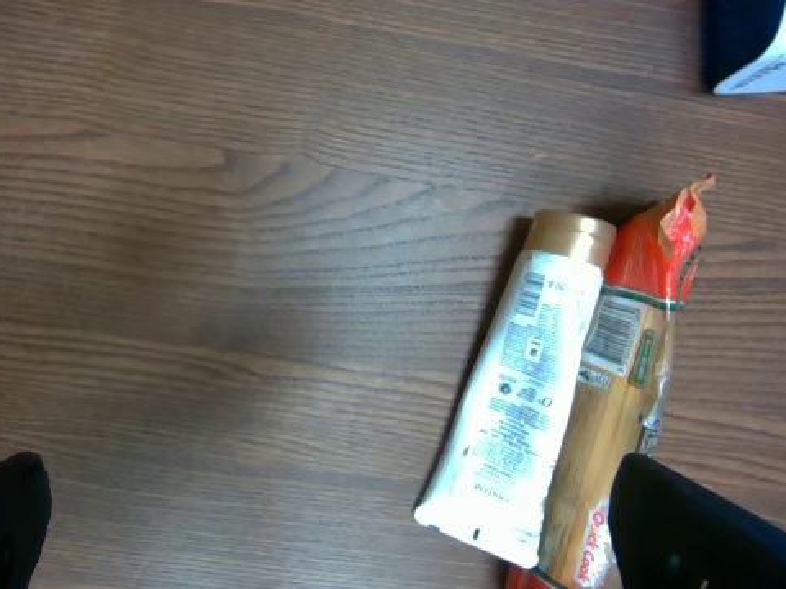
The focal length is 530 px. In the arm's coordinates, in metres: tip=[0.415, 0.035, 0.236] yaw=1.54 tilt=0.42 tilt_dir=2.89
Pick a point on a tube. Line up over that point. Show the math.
Tube: pixel (480, 504)
Where the gripper would land: (283, 333)
Offset right in the picture ~ 0.121 m
Offset up in the picture ~ -0.104 m
Picture right, in the arm's axes = (cos(yaw), sin(yaw)) = (cos(1.54), sin(1.54)) = (0.031, 1.000)
Picture up, in the arm's axes = (-sin(yaw), cos(yaw)) = (-1.000, 0.031)
Move = offset right * picture right + offset up * picture up = 0.121 * (0.031, 1.000) + (-0.104) * (-1.000, 0.031) = (0.108, 0.118) m
Goal = tip + move = (0.415, 0.035) + (0.108, 0.118) = (0.523, 0.153) m
Length of the move = sqrt(0.108**2 + 0.118**2) = 0.160 m
Already lined up (within 0.02 m)? 0.160 >= 0.02, so no
